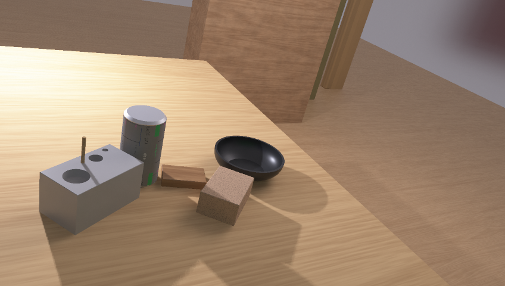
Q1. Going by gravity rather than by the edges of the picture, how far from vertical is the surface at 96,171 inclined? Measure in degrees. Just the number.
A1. 90

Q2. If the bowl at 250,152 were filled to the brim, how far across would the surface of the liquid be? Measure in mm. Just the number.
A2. 129

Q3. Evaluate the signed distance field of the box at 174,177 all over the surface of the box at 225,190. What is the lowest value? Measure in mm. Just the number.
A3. 10

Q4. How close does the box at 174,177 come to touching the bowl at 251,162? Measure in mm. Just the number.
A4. 30

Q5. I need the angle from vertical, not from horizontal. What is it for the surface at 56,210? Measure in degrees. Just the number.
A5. 0

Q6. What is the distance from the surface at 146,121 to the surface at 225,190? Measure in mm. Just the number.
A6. 163

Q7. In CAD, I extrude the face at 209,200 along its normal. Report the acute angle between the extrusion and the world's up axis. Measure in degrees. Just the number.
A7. 90

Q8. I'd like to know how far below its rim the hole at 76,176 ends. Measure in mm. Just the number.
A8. 13

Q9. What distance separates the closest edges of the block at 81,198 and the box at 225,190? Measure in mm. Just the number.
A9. 93

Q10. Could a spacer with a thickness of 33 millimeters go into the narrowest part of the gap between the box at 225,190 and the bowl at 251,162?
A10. No.

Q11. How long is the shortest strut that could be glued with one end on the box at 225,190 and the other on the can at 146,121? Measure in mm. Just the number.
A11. 88

